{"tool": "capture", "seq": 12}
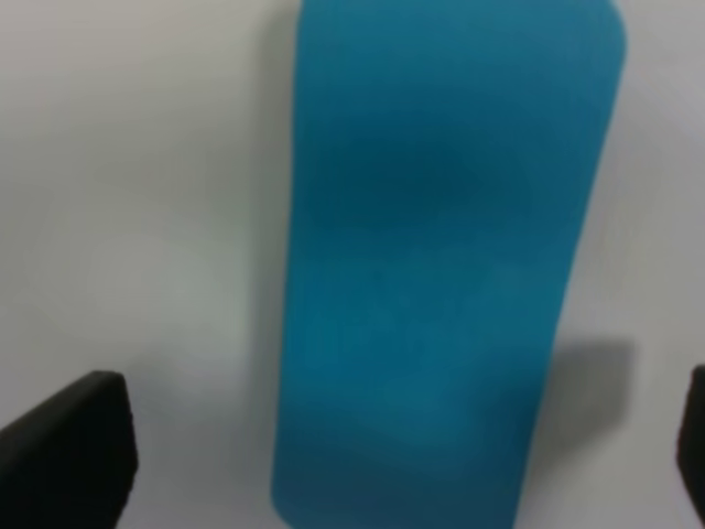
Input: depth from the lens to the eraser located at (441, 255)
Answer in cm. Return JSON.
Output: {"answer_cm": 12.5}
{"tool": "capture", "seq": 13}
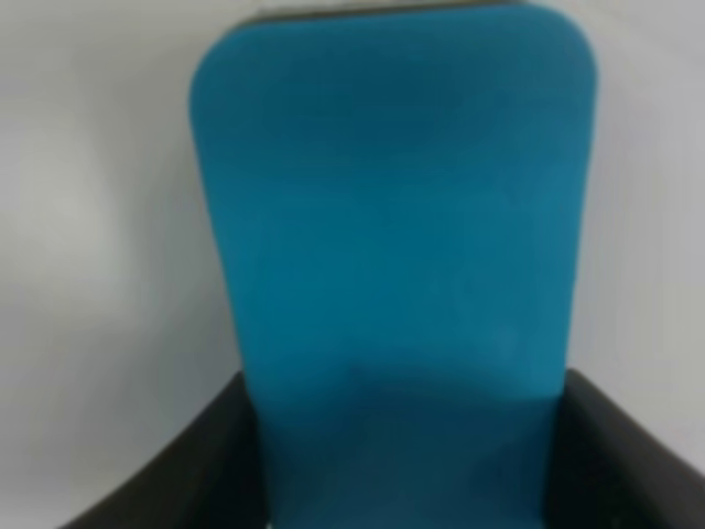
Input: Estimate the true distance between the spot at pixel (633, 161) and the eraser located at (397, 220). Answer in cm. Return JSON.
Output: {"answer_cm": 5.5}
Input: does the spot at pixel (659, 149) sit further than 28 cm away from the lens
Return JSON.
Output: {"answer": false}
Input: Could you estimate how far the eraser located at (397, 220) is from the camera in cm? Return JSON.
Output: {"answer_cm": 9.1}
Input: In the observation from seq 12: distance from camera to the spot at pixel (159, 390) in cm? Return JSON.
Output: {"answer_cm": 14.3}
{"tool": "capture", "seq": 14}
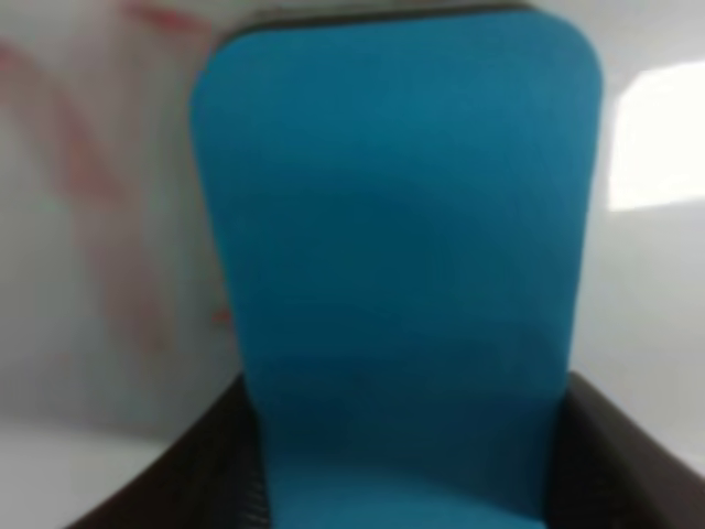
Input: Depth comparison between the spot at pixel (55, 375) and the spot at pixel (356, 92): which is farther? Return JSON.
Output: {"answer": "spot at pixel (55, 375)"}
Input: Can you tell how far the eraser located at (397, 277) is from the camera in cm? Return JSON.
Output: {"answer_cm": 9.5}
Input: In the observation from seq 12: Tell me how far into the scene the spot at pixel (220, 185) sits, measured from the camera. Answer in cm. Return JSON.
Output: {"answer_cm": 12.7}
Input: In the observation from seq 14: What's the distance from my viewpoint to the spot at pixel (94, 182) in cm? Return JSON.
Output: {"answer_cm": 9.8}
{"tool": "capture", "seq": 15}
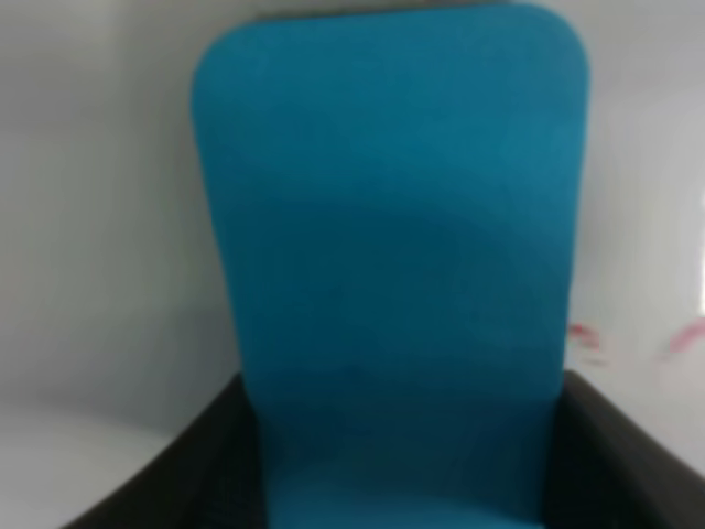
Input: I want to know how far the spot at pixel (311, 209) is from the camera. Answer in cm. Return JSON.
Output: {"answer_cm": 9.1}
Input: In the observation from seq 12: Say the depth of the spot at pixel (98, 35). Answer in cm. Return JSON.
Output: {"answer_cm": 12.3}
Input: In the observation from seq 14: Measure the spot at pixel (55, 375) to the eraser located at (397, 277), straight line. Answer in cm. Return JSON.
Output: {"answer_cm": 5.9}
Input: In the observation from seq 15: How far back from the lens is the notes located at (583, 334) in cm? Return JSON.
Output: {"answer_cm": 11.5}
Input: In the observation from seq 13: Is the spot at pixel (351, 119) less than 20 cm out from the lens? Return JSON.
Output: {"answer": true}
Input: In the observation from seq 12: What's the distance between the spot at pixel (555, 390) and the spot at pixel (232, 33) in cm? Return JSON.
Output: {"answer_cm": 8.9}
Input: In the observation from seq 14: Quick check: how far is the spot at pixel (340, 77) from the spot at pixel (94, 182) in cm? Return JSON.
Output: {"answer_cm": 4.1}
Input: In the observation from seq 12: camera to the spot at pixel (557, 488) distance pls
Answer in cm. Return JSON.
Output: {"answer_cm": 13.5}
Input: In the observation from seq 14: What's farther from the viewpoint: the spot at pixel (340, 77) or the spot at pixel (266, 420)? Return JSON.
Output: {"answer": "spot at pixel (266, 420)"}
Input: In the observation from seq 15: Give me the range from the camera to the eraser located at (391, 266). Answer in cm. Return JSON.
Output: {"answer_cm": 9.4}
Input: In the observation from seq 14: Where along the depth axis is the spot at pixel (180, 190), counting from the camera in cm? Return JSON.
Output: {"answer_cm": 10.0}
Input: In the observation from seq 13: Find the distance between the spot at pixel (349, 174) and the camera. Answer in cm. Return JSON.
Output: {"answer_cm": 8.8}
